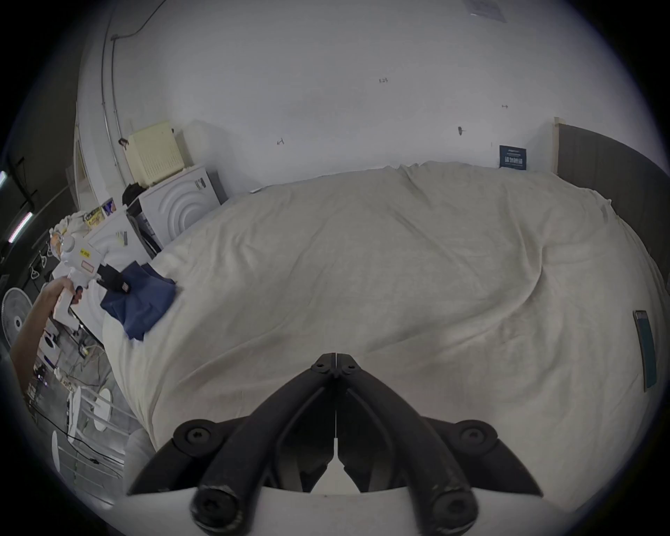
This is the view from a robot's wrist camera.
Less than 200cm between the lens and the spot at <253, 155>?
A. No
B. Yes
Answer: B
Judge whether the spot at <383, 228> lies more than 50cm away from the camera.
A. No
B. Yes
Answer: A
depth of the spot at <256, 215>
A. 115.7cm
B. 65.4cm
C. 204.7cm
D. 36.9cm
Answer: B
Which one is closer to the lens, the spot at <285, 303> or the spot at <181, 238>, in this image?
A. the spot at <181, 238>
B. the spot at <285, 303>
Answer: B
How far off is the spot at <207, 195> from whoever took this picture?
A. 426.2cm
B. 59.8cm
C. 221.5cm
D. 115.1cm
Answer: D
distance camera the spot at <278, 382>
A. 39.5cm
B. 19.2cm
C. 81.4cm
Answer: B
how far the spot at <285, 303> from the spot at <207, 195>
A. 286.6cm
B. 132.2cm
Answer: B
